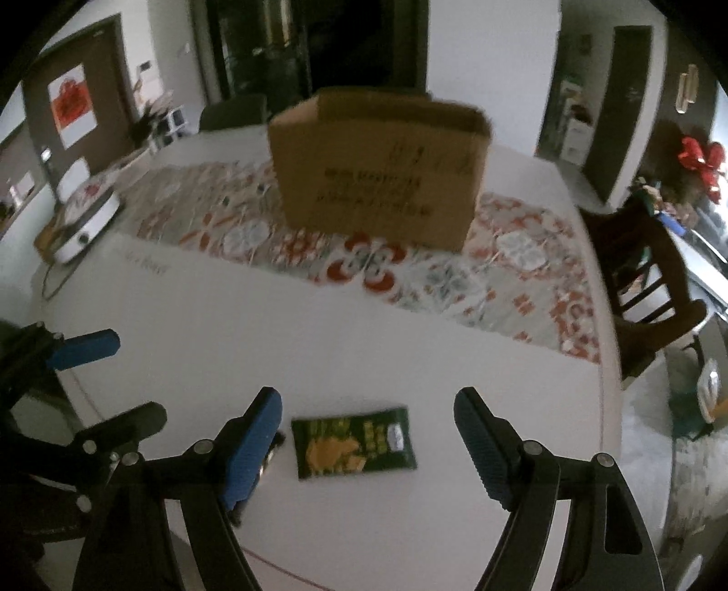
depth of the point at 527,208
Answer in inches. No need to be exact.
15 inches
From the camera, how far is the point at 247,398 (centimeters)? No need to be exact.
22 centimeters
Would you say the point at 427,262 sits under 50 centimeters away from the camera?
Yes
